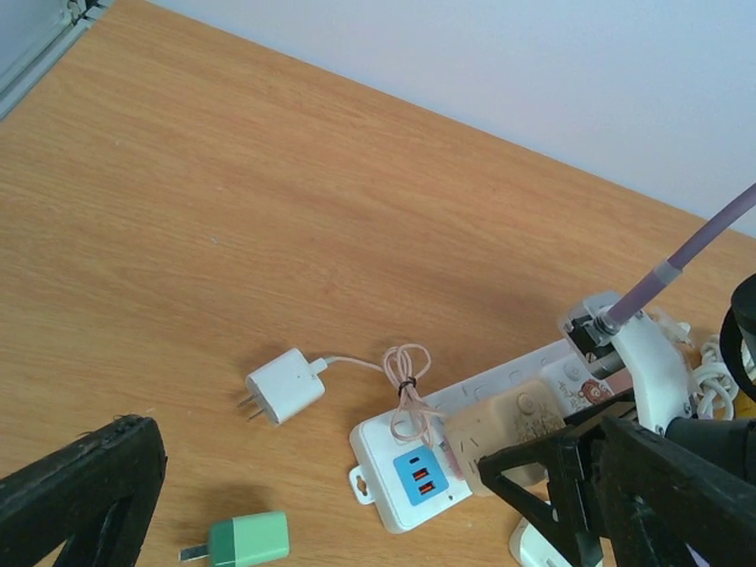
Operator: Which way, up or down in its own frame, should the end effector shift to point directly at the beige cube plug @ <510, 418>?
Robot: Down
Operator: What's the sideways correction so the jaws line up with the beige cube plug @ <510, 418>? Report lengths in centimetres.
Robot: Right: 8.4 cm
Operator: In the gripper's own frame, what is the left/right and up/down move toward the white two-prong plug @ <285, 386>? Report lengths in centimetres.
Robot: Left: 6.8 cm, then down: 14.4 cm
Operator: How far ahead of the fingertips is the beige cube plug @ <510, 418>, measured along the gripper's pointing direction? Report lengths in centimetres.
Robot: About 15.5 cm
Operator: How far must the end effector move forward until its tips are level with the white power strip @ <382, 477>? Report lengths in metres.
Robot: About 0.159 m
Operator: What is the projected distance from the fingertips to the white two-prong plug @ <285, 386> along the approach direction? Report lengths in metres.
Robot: About 0.196 m
